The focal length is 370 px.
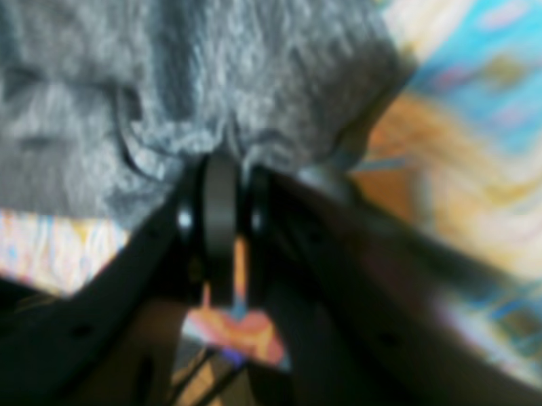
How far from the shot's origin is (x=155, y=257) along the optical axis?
7.5 cm

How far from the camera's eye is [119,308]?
0.061 meters

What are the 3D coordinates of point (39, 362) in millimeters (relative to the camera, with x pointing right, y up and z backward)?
(-32, -22, -48)

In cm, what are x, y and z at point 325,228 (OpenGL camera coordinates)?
(1.2, -0.6, -8.5)

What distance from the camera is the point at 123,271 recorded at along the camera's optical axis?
71 mm

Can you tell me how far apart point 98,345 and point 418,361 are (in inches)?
1.81

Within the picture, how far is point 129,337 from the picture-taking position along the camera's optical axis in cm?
5.9

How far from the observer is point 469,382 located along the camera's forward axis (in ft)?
0.171

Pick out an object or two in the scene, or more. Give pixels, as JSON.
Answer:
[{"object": "cloth", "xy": [103, 77]}]

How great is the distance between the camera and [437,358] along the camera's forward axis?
56mm

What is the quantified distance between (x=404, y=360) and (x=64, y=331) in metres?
0.051

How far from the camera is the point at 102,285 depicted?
0.219 ft

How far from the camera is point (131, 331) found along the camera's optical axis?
0.198 feet
